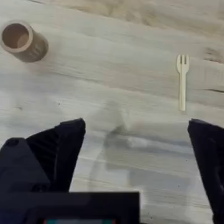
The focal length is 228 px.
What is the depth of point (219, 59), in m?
0.462
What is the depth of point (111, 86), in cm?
44.2
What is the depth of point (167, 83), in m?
0.450
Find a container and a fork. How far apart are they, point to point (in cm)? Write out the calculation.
Container: at (23, 42), depth ≈ 41.6 cm
Fork: at (182, 81), depth ≈ 44.9 cm
Difference in the image plane ≈ 30.6 cm
Depth difference = 44.9 - 41.6 = 3.3 cm
Total distance = sqrt(difference in the image plane^2 + depth difference^2) = sqrt(30.6^2 + 3.3^2) = 30.8 cm
